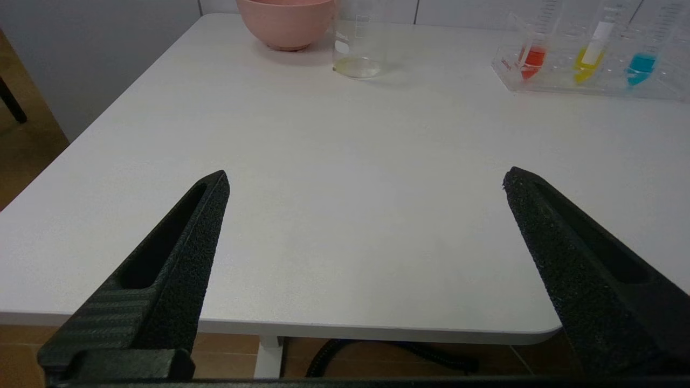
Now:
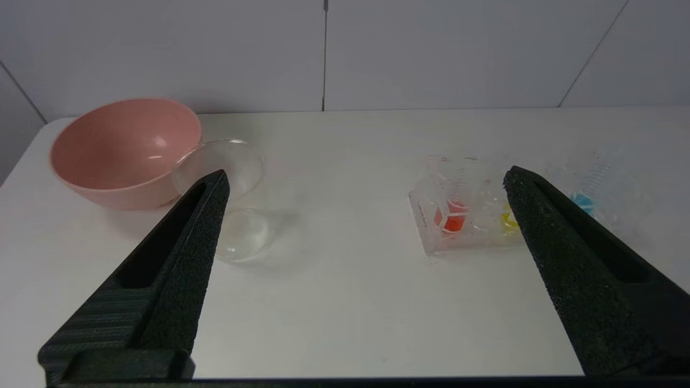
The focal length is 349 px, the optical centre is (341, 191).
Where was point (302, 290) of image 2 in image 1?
[411, 97]
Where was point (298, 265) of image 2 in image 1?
[405, 86]
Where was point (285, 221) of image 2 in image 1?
[392, 66]
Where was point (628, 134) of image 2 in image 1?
out of view
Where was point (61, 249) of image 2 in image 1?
[226, 64]
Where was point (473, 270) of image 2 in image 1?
[550, 102]
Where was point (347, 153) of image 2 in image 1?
[437, 39]
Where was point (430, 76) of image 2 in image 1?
out of view
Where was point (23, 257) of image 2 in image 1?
[200, 65]
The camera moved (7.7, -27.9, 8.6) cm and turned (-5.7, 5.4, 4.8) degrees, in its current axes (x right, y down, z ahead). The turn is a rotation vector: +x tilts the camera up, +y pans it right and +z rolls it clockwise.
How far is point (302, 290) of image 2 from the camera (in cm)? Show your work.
Same point in image 1: (411, 97)
Lens distortion: small
Without the rotation = (411, 97) rotated by (5.7, -5.4, -4.8) degrees = (369, 56)
Parallax in y = 56 - 290 = -234 px
Pixels from centre = 56 - 191 = -135 px
Depth = (focal length * move down - pixels from centre * move ahead) / parallax = (349 * (-27.9) - (-135) * 8.6) / (-234) = (-9737.1 - (-1161)) / (-234) = -8576.1 / (-234) = 36.6 cm
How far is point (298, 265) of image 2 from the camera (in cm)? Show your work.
Same point in image 1: (405, 86)
Lens distortion: small
Without the rotation = (405, 86) rotated by (5.7, -5.4, -4.8) degrees = (363, 45)
Parallax in y = 45 - 265 = -220 px
Pixels from centre = 45 - 191 = -146 px
Depth = (focal length * move down - pixels from centre * move ahead) / parallax = (349 * (-27.9) - (-146) * 8.6) / (-220) = (-9737.1 - (-1255.6)) / (-220) = -8481.5 / (-220) = 38.6 cm
